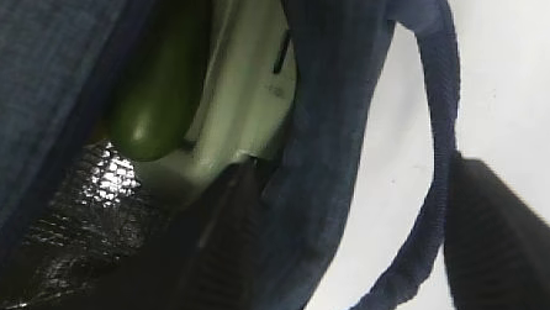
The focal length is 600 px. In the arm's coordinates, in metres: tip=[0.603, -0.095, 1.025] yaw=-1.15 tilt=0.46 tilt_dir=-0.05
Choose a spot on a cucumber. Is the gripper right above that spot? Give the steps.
Cucumber: at (155, 98)
Going straight down, the gripper lands at: (284, 137)
Error right in the image ≈ -0.047 m
Error up in the image ≈ 0.015 m
Image right, in the arm's axes = (cos(yaw), sin(yaw)) = (cos(-1.15), sin(-1.15)) = (0.408, -0.913)
Image up, in the arm's axes = (-sin(yaw), cos(yaw)) = (0.913, 0.408)
Move = error right · image right + error up · image up = -0.047 · (0.408, -0.913) + 0.015 · (0.913, 0.408) = (-0.005, 0.049) m
Target = tip + move = (0.603, -0.095) + (-0.005, 0.049) = (0.598, -0.046) m
Distance to move = √((-0.005)² + 0.049²) = 0.049 m
Lined up (within 0.02 m)? 0.049 ≥ 0.02, so no
